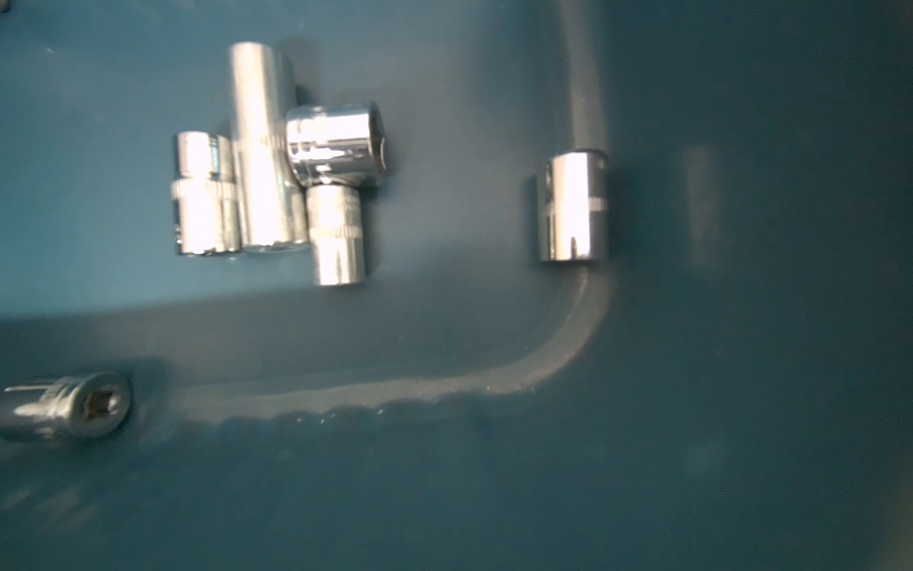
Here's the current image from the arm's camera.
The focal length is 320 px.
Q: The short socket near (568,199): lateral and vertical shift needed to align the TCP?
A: 3.3 cm to the right and 6.8 cm up.
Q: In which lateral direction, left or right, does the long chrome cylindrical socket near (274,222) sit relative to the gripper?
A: Left.
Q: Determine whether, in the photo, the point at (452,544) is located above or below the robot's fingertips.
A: The point at (452,544) appears below the robot's fingertips in the photo.
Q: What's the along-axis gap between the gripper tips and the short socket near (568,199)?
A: About 2.6 cm, forward only.
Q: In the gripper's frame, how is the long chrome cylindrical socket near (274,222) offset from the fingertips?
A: It's 4.9 cm to the left, 6.1 cm up and 2.5 cm forward in the gripper's frame.
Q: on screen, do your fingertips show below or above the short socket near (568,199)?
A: The fingertips appear below the short socket near (568,199) in the picture.
